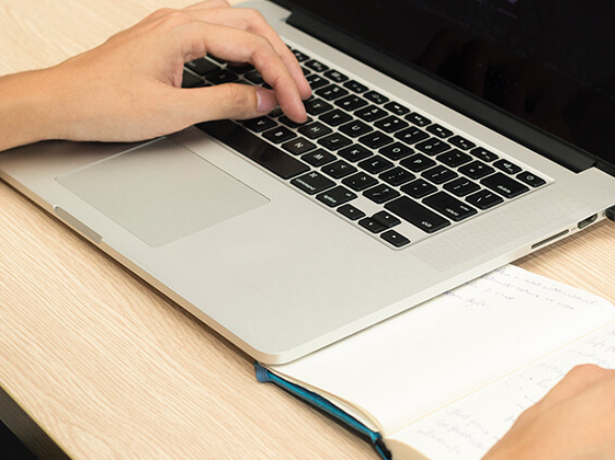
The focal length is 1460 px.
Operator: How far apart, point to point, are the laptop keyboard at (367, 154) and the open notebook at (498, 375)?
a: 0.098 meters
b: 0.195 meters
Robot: b
